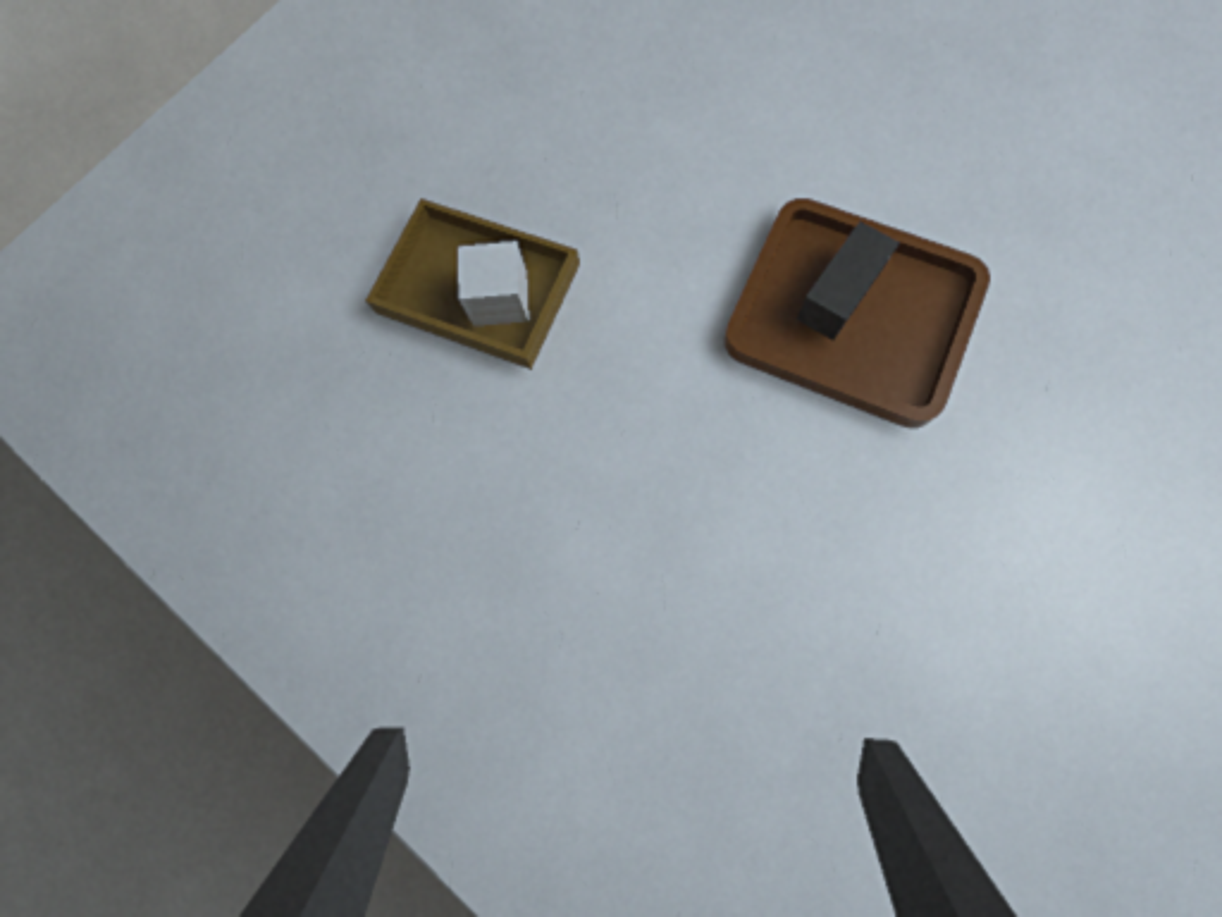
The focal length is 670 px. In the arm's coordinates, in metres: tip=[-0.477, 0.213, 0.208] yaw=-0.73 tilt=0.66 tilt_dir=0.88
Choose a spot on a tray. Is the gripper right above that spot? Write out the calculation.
Tray: at (886, 333)
Spot straight below the gripper: (645, 677)
Offset right in the image: about 0.132 m
Offset up in the image: about 0.185 m
Image right, in the arm's axes = (cos(yaw), sin(yaw)) = (cos(-0.73), sin(-0.73)) = (0.745, -0.667)
Image up, in the arm's axes = (-sin(yaw), cos(yaw)) = (0.667, 0.745)
Move = offset right * image right + offset up * image up = 0.132 * (0.745, -0.667) + 0.185 * (0.667, 0.745) = (0.222, 0.050) m
Goal = tip + move = (-0.477, 0.213) + (0.222, 0.050) = (-0.255, 0.263) m
Distance to move = sqrt(0.222^2 + 0.050^2) = 0.228 m
Lined up (within 0.02 m)? 0.228 >= 0.02, so no
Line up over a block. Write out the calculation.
Block: at (492, 282)
Spot straight below the gripper: (645, 677)
Offset right in the image: about -0.082 m
Offset up in the image: about 0.200 m
Image right, in the arm's axes = (cos(yaw), sin(yaw)) = (cos(-0.73), sin(-0.73)) = (0.745, -0.667)
Image up, in the arm's axes = (-sin(yaw), cos(yaw)) = (0.667, 0.745)
Move = offset right * image right + offset up * image up = -0.082 * (0.745, -0.667) + 0.200 * (0.667, 0.745) = (0.072, 0.204) m
Goal = tip + move = (-0.477, 0.213) + (0.072, 0.204) = (-0.405, 0.417) m
Distance to move = sqrt(0.072^2 + 0.204^2) = 0.216 m
Lined up already (within 0.02 m)? 0.216 >= 0.02, so no
